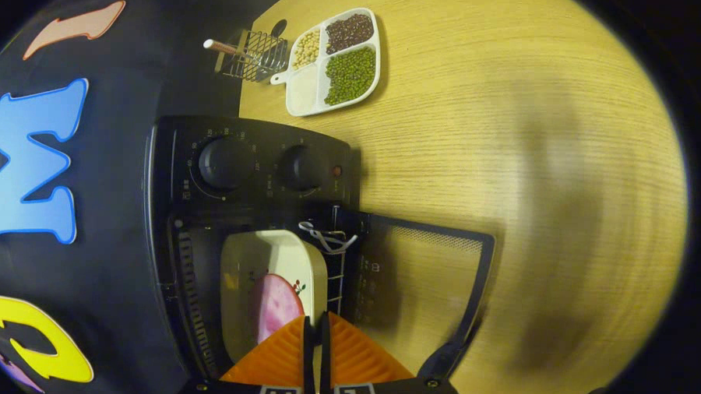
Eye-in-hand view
Can you tell how far the pale wooden counter at (512, 124) is from the camera? [centimeters] A rough figure will do. I'd estimate 16 cm.
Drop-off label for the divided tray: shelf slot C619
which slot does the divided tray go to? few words Shelf slot C619
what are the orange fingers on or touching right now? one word Dish
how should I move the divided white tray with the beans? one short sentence Keep it level so the beans don't spill out.
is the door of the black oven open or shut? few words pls It's open
